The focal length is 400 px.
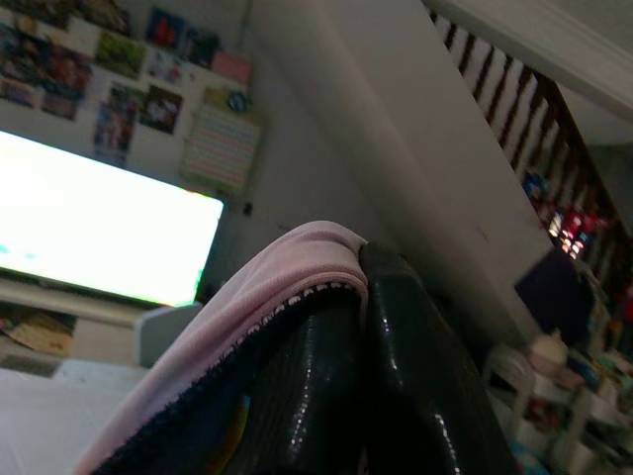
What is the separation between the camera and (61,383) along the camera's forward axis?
72.1 centimetres

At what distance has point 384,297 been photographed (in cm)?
6.8

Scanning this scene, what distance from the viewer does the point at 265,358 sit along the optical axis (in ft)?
0.214

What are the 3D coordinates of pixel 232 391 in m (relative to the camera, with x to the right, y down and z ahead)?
(-0.014, 0.027, 0.068)

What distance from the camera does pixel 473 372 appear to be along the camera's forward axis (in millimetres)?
62

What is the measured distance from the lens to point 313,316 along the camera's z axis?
0.214ft

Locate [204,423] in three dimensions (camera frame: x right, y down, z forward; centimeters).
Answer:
(-1.9, 3.3, 6.9)

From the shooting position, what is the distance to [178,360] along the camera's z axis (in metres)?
0.069

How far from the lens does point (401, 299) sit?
0.068 m

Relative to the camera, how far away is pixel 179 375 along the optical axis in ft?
0.228

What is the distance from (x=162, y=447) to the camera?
0.225 ft

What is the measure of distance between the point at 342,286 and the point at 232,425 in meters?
0.031

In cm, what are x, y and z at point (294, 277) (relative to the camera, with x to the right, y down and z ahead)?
(-0.4, 0.8, 6.9)
